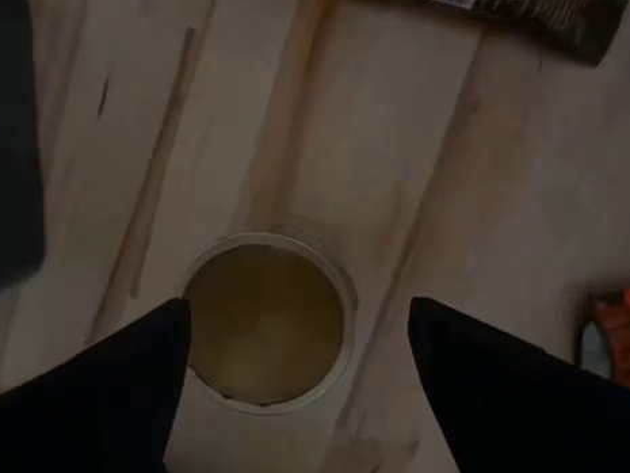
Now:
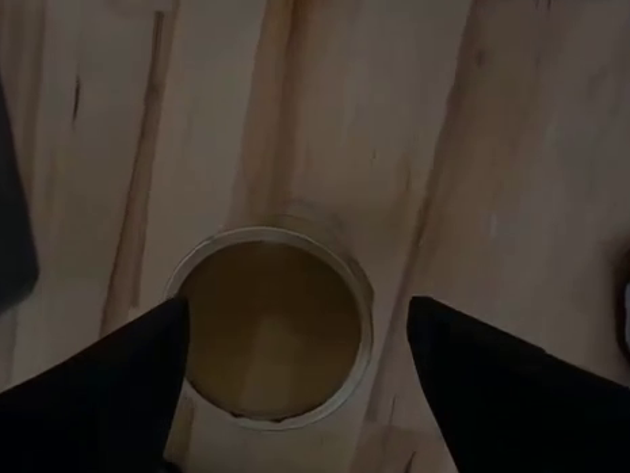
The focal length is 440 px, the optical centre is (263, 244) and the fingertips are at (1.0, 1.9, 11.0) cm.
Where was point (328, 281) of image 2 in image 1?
[320, 284]
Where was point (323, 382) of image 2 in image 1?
[307, 375]
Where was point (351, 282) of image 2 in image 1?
[341, 290]
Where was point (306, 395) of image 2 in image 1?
[291, 384]
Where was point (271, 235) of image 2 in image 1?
[276, 241]
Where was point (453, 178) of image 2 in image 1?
[440, 209]
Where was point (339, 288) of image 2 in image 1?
[330, 294]
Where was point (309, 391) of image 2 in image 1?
[294, 381]
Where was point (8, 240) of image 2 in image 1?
[21, 221]
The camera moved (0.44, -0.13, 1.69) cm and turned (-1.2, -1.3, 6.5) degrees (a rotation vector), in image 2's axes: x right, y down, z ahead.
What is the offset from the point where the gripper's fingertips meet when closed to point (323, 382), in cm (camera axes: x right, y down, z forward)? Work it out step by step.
In image 1: (307, 375)
Lens distortion: small
With the camera's turn undone = (307, 375) rotated by (1.2, 1.3, -6.5) degrees = (331, 359)
Parallax in y = 359 - 382 = -23 px
Pixels from centre = 359 - 244 = 115 px
Depth = (focal length · move down - pixels from centre · move ahead) / parallax = (440 · (-0.13) - 115 · 1.69) / (-23) = (-57.2 - 194.35) / (-23) = -251.55 / (-23) = 10.9 cm
Right of the camera = (x - centre x) · depth / focal length = (323 - 263) · 10.9 / 440 = 1.5 cm
Down from the camera = (y - centre y) · depth / focal length = (382 - 244) · 10.9 / 440 = 3.4 cm
From the fingertips = (right, down, depth) - fingertips = (1.5, 3.4, 10.9) - (1.0, 1.9, 11.0) = (0.5, 1.5, -0.1) cm
Would the fingertips close on that exact spot? maybe
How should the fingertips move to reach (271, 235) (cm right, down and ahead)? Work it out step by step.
In image 1: (276, 241)
Lens distortion: small
With the camera's turn undone = (276, 241) rotated by (1.2, 1.3, -6.5) degrees = (285, 230)
Parallax in x = 285 - 271 = 14 px
Pixels from centre = 285 - 263 = 22 px
Depth = (focal length · move right - pixels from centre · move ahead) / parallax = (440 · 0.44 - 22 · 1.69) / 14 = (193.6 - 37.18) / 14 = 156.42 / 14 = 11.2 cm
Right of the camera = (x - centre x) · depth / focal length = (271 - 263) · 11.2 / 440 = 0.2 cm
Down from the camera = (y - centre y) · depth / focal length = (235 - 244) · 11.2 / 440 = -0.2 cm
From the fingertips = (right, down, depth) - fingertips = (0.2, -0.2, 11.2) - (1.0, 1.9, 11.0) = (-0.8, -2.1, 0.2) cm
Would the fingertips close on that exact spot? no
